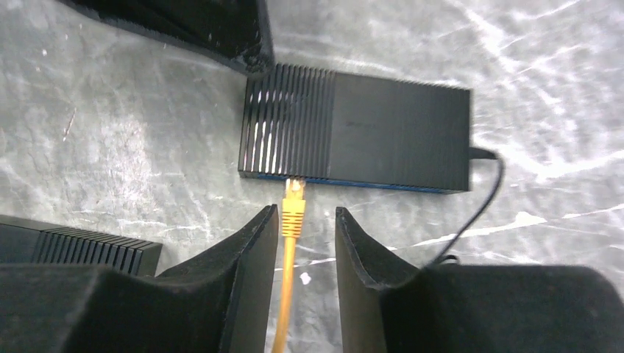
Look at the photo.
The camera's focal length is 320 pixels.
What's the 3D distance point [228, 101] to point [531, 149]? Approximately 21.9 cm.
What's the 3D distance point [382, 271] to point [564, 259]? Approximately 22.6 cm.
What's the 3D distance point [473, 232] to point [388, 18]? Approximately 16.2 cm.
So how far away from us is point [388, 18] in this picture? Approximately 22.7 cm.
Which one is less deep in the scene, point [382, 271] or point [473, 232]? Point [382, 271].
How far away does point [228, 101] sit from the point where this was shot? Approximately 20.4 cm.
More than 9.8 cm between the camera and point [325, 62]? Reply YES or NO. YES.
